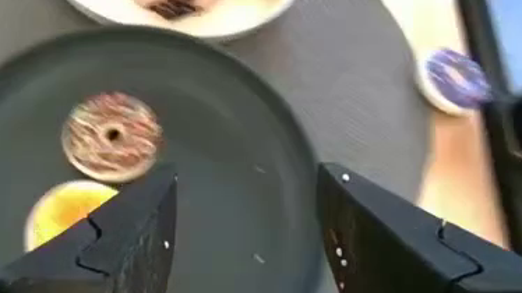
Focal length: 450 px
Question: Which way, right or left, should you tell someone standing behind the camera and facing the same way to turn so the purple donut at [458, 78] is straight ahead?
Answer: Right.

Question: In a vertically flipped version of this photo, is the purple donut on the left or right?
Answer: Right.

